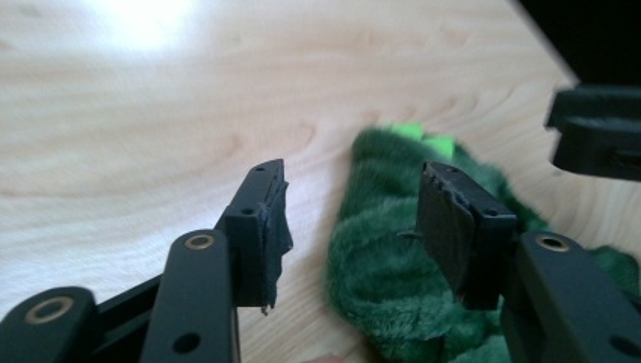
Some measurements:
Input: If I'm looking through this camera, how far away is pixel (337, 348)?
(1) 61 millimetres
(2) 131 millimetres
Output: 2
Input: What is the depth value of pixel (371, 274)?
(1) 297 millimetres
(2) 28 millimetres
(3) 62 millimetres
(4) 135 millimetres
Output: 4
Input: What's the range from the camera to pixel (313, 56)?
(1) 376 millimetres
(2) 199 millimetres
Output: 2
